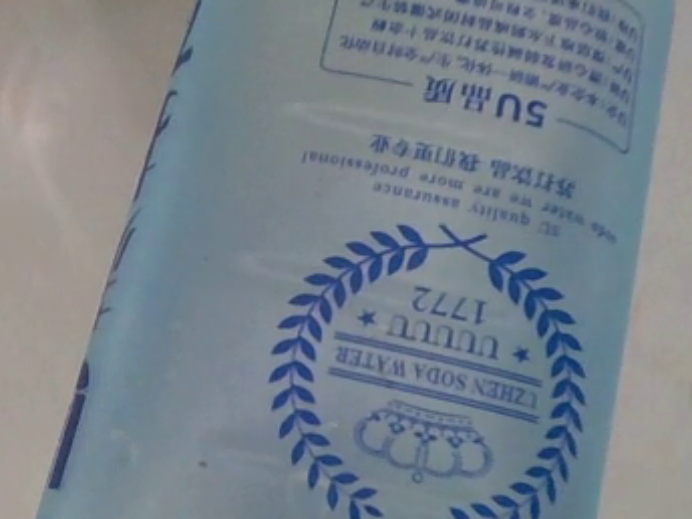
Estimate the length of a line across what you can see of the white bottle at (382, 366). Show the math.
Actual span ~ 5.0 cm
Endpoints: (95, 329), (614, 396)
Apparent span = sqrt((614 - 95)**2 + (396 - 329)**2) = 523 px
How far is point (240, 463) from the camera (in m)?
0.071
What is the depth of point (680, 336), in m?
0.135
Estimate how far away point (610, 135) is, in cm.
7.8
